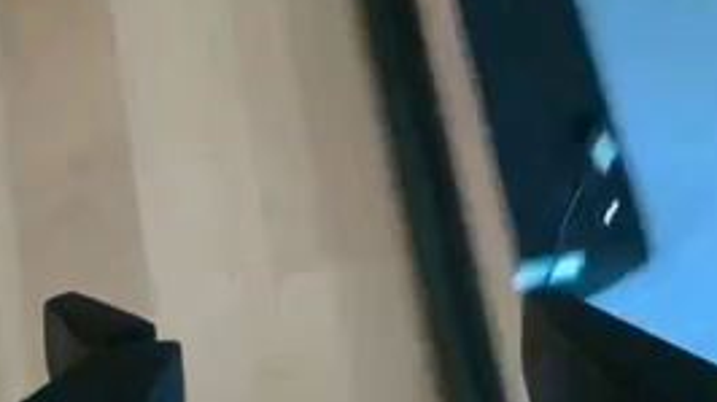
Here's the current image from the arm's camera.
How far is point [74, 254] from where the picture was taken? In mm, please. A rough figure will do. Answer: 330
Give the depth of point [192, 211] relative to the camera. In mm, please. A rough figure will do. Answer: 339
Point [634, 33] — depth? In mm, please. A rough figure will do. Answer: 1240
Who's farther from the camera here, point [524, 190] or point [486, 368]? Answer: point [524, 190]
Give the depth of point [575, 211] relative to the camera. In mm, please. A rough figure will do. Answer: 700
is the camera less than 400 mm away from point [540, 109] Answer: no
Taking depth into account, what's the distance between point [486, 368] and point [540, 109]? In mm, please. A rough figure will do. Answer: 425
